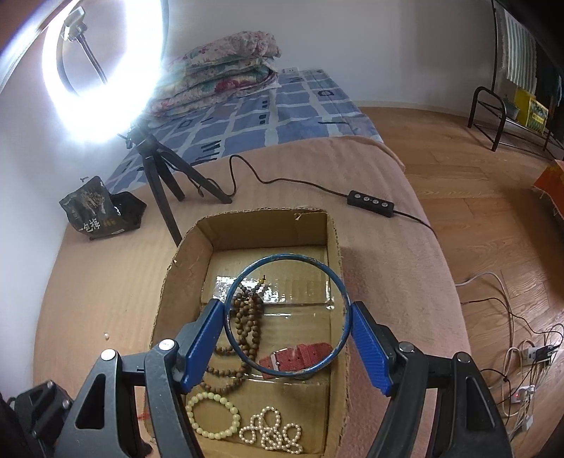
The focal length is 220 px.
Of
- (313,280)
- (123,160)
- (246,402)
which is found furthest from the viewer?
(123,160)

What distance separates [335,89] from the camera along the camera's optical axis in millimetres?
695

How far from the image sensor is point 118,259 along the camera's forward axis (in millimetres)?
340

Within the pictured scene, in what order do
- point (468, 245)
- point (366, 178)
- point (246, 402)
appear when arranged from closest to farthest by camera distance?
point (246, 402)
point (366, 178)
point (468, 245)

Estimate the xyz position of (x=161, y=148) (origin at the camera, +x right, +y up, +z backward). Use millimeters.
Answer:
(-175, 137, -251)

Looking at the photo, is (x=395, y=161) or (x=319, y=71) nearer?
(x=395, y=161)

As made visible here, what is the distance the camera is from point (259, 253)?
10.82 inches

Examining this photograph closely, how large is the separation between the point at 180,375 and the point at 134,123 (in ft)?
1.003

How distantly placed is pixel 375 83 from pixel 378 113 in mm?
246

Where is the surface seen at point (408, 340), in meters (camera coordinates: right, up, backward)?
(0.131, -0.101, -0.186)

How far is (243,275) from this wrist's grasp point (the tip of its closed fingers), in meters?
0.031

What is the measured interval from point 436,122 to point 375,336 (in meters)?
1.626

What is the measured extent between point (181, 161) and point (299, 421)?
1.177 ft

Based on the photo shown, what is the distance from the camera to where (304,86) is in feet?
2.547

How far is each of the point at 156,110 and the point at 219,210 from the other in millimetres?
896

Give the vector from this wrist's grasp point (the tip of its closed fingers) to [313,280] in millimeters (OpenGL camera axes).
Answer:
(32, -3, -111)

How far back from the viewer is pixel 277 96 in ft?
2.340

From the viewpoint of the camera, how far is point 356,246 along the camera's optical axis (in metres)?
0.264

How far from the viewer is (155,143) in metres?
0.241

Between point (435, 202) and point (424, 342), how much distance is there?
2.296ft

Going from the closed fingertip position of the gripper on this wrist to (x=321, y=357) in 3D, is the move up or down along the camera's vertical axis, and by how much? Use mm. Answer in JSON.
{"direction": "down", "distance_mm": 51}

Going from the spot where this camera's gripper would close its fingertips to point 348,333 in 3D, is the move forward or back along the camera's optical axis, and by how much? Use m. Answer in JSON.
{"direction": "back", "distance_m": 0.021}

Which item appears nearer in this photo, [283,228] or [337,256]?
[337,256]

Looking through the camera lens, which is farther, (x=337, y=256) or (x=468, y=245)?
(x=468, y=245)

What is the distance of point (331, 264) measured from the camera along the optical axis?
0.724 feet

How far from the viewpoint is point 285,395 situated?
0.174m

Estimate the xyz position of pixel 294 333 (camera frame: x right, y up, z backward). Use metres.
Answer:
(0.011, -0.092, -0.211)
